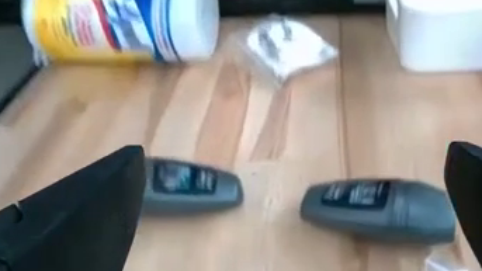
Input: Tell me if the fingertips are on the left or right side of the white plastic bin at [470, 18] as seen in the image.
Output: left
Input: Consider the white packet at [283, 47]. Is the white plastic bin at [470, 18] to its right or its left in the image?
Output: right
